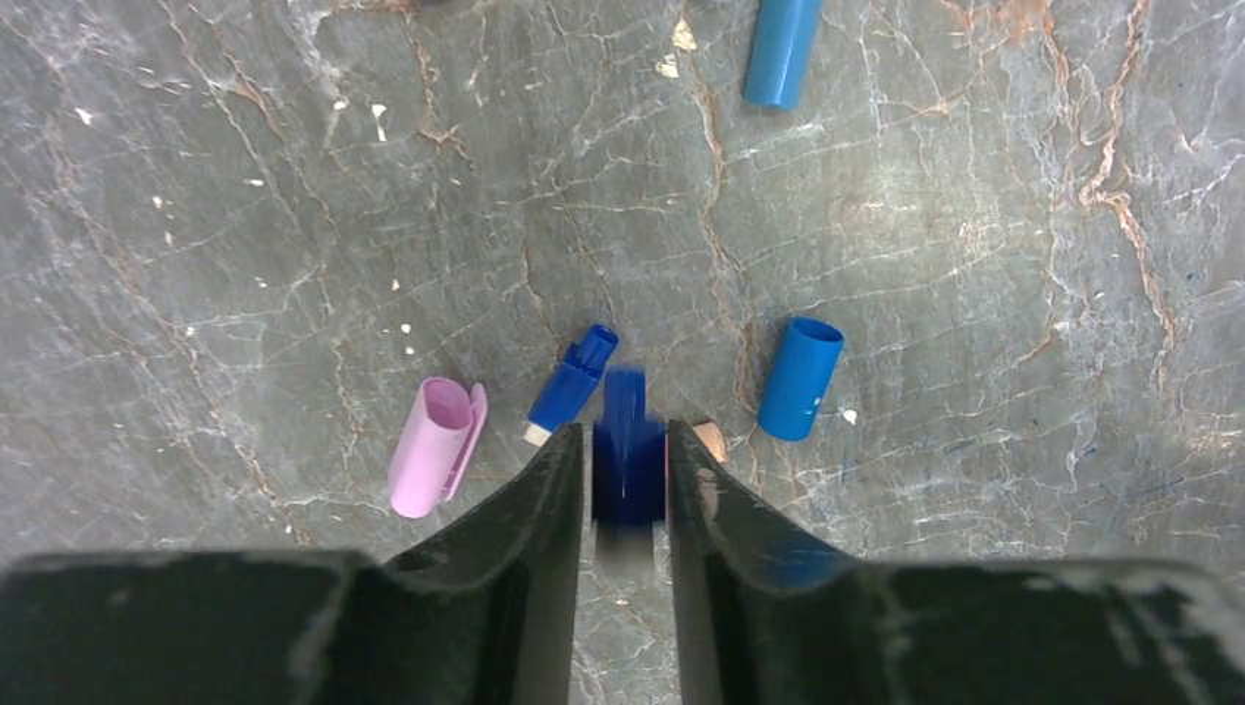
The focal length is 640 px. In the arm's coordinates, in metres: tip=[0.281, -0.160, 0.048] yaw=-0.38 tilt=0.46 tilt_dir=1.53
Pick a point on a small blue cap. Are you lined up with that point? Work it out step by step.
Small blue cap: pixel (568, 389)
Going straight down, the gripper lands at: (624, 433)
Gap right in the image ≈ -0.020 m
Gap up in the image ≈ -0.004 m
Image right, in the arm's axes = (cos(yaw), sin(yaw)) = (cos(-0.38), sin(-0.38)) = (0.929, -0.371)
Image up, in the arm's axes = (-sin(yaw), cos(yaw)) = (0.371, 0.929)
Move = gap right × image right + gap up × image up = -0.020 × (0.929, -0.371) + (-0.004) × (0.371, 0.929) = (-0.020, 0.004) m
Goal = tip + move = (0.281, -0.160) + (-0.020, 0.004) = (0.261, -0.156) m
Distance to move = √((-0.020)² + 0.004²) = 0.02040 m
Lined up (within 0.02 m)? 0.02040 ≥ 0.02, so no
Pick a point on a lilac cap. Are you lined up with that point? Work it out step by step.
Lilac cap: pixel (438, 439)
Going straight down, the gripper lands at: (624, 433)
Gap right in the image ≈ -0.056 m
Gap up in the image ≈ -0.017 m
Image right, in the arm's axes = (cos(yaw), sin(yaw)) = (cos(-0.38), sin(-0.38)) = (0.929, -0.371)
Image up, in the arm's axes = (-sin(yaw), cos(yaw)) = (0.371, 0.929)
Move = gap right × image right + gap up × image up = -0.056 × (0.929, -0.371) + (-0.017) × (0.371, 0.929) = (-0.058, 0.005) m
Goal = tip + move = (0.281, -0.160) + (-0.058, 0.005) = (0.223, -0.155) m
Distance to move = √((-0.058)² + 0.005²) = 0.058 m
Lined up (within 0.02 m)? 0.058 ≥ 0.02, so no
